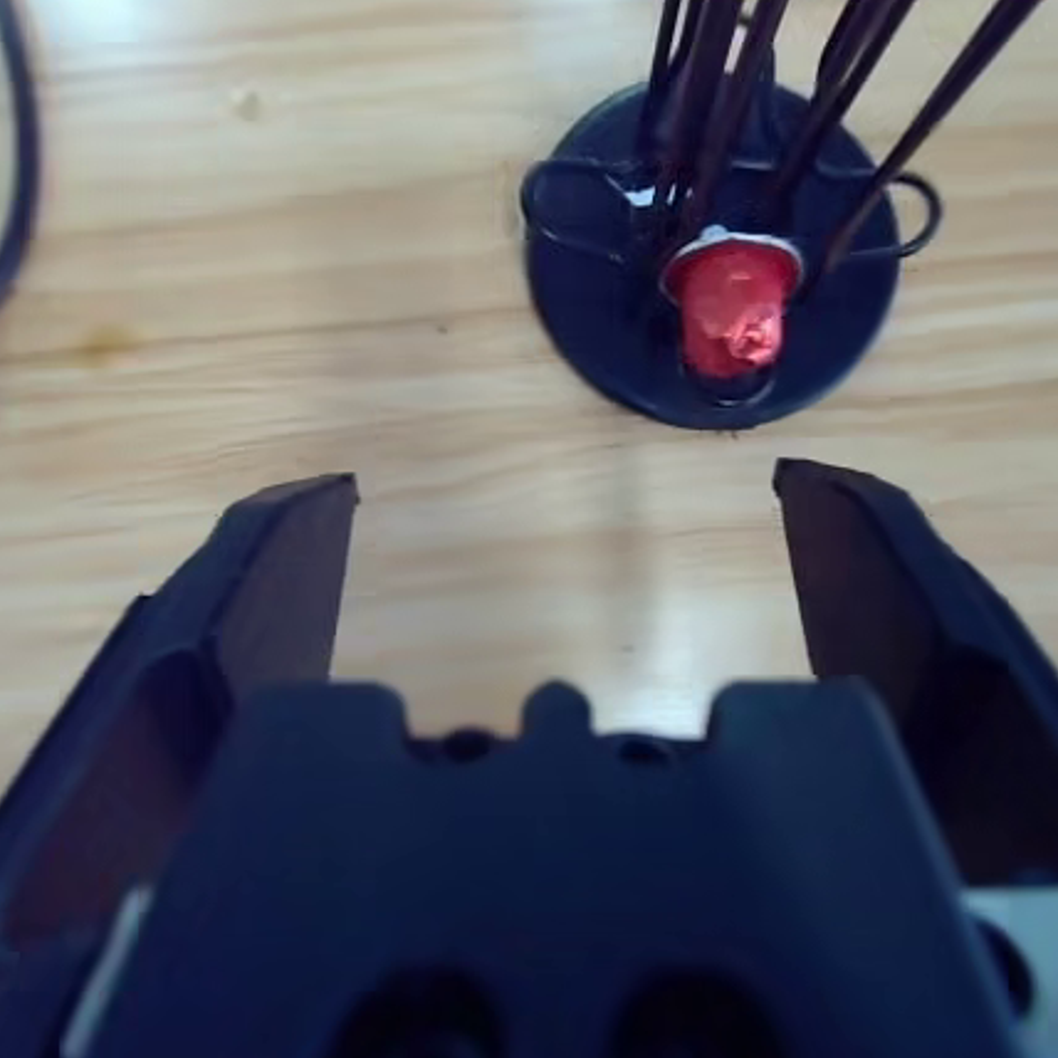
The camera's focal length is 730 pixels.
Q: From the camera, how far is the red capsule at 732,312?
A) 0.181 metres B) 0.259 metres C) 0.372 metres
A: A
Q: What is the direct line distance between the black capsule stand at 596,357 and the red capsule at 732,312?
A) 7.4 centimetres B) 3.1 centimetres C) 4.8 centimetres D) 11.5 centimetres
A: C
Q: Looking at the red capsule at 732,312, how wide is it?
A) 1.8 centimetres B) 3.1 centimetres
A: B
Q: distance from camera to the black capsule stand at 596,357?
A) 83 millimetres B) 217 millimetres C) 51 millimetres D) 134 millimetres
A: B
